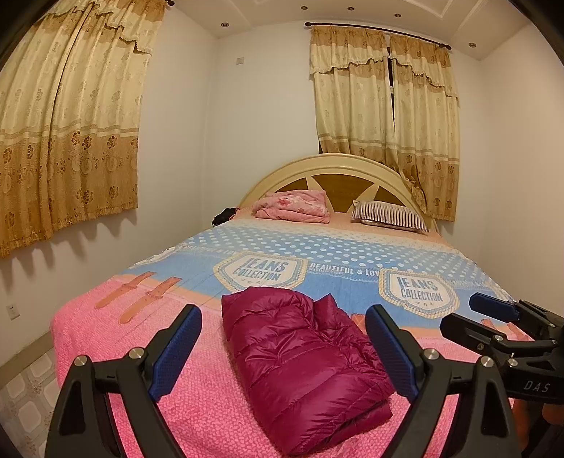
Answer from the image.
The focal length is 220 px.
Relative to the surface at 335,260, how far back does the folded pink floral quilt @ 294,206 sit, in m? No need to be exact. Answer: 0.7
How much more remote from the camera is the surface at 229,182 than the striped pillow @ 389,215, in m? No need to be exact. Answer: 0.6
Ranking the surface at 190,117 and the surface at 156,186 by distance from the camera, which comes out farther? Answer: surface at 190,117
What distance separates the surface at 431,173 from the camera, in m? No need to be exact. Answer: 1.6
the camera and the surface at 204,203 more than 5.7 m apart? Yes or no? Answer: No
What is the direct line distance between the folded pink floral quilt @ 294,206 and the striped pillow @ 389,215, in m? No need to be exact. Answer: 0.7
